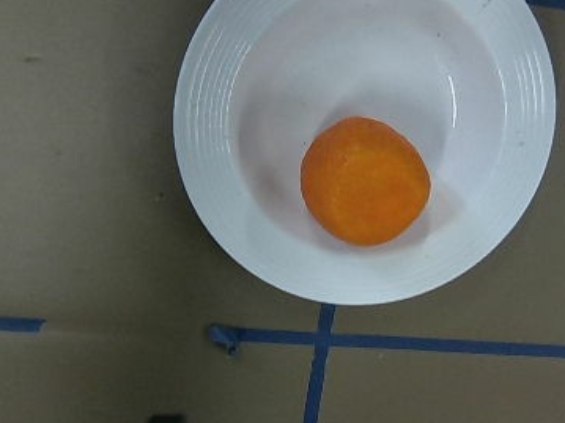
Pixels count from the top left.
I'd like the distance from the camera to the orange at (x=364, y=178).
38.4 centimetres
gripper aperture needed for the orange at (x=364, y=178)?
7.1 centimetres
